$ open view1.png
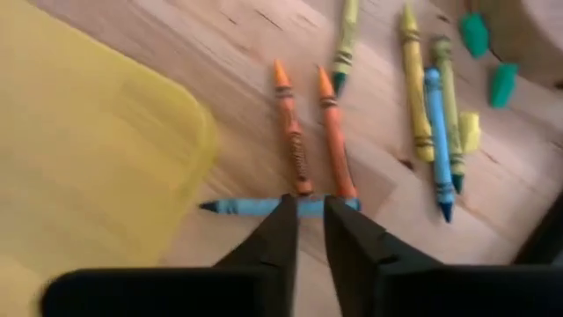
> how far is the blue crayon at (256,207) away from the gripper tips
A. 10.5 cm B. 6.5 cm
B.
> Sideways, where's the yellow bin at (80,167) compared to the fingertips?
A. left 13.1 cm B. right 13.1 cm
A.
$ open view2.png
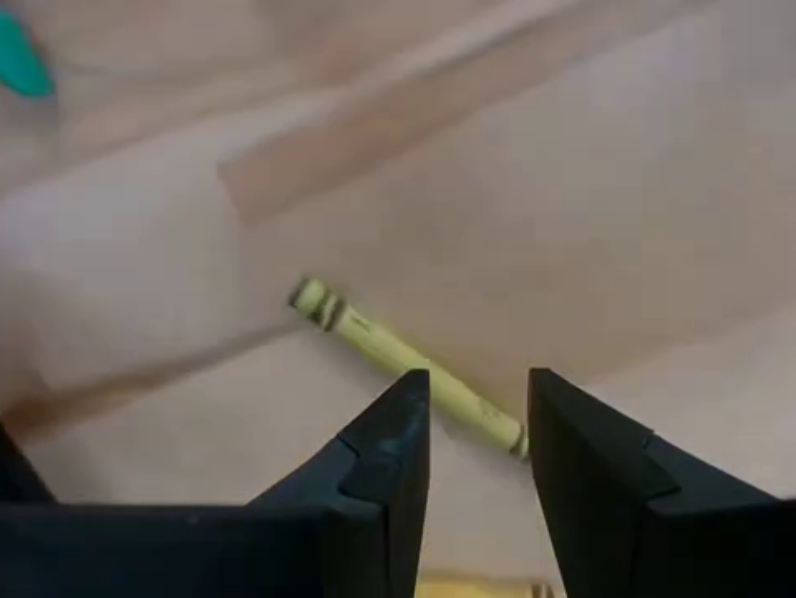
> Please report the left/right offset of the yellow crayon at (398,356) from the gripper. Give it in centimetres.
left 1.9 cm
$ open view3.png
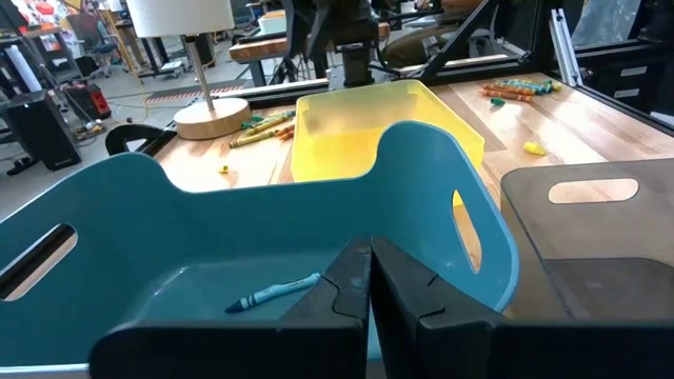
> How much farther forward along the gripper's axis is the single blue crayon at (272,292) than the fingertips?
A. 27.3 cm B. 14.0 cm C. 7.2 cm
B.
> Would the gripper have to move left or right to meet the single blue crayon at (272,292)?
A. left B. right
A.
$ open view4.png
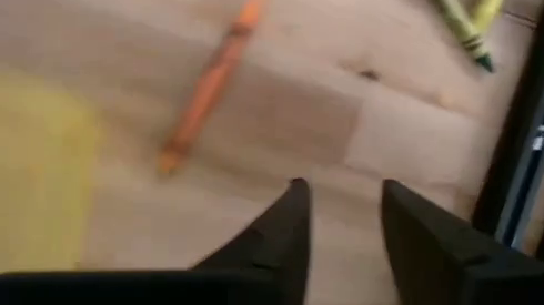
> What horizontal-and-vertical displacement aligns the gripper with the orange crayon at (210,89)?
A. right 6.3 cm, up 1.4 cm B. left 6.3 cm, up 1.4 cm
B.
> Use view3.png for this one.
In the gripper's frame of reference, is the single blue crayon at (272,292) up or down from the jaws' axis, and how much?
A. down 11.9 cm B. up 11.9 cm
A.
